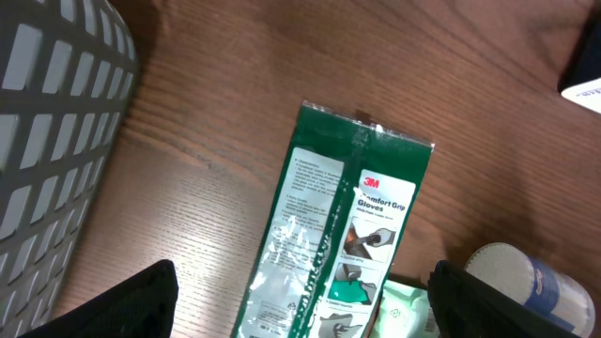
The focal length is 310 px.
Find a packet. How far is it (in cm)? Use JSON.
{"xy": [355, 164], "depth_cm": 29.8}
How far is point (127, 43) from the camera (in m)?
0.21
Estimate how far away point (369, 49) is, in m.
0.29
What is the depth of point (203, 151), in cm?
28.8
